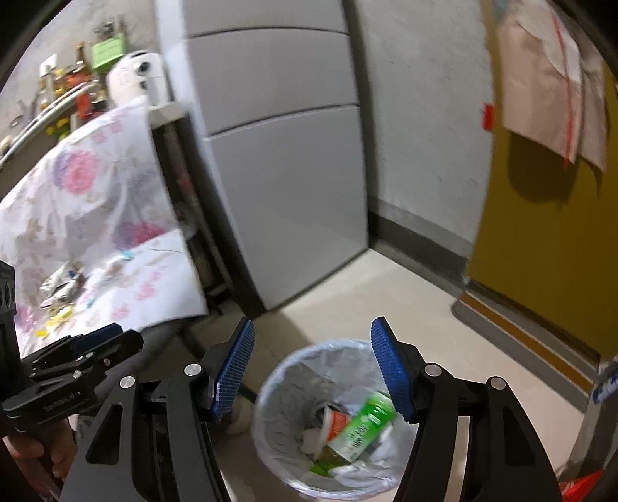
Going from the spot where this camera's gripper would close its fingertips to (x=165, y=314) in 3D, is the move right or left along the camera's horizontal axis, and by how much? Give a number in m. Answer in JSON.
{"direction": "left", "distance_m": 0.170}

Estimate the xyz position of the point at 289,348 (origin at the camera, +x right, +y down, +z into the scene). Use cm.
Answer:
(-6.7, 26.8, 71.5)

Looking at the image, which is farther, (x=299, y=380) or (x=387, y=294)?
(x=387, y=294)

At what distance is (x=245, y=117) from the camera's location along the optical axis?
474 millimetres

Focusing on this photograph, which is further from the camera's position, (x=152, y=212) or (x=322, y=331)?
(x=322, y=331)

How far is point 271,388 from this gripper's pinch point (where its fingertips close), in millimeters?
275

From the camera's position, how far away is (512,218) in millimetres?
474

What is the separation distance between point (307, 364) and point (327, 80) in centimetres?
71.8

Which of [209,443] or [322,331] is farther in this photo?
[322,331]

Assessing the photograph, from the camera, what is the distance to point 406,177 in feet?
2.517

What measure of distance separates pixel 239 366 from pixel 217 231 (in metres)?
0.721

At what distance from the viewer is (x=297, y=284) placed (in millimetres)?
841

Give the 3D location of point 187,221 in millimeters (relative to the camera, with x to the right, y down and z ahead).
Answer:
(-402, -134, 690)

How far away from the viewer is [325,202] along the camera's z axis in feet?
2.450

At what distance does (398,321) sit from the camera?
0.727 metres

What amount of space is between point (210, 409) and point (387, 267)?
3.045 ft

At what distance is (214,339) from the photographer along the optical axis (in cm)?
78.0

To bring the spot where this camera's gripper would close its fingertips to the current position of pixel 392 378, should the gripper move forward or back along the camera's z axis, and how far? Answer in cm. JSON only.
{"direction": "back", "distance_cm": 4.7}

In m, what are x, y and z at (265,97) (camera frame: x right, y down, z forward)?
(-0.111, -0.406, 0.473)

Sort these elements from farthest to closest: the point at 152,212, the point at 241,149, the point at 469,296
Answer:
the point at 469,296 > the point at 241,149 > the point at 152,212

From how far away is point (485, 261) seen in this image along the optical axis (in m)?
0.609

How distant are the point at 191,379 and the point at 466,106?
77.6cm

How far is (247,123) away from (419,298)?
768 mm

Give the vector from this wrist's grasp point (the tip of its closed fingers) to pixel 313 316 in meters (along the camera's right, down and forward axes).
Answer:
(0.006, 0.144, 0.672)

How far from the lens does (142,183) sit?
0.413 meters

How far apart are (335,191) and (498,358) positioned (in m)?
0.774

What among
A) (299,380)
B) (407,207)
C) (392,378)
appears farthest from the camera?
(407,207)
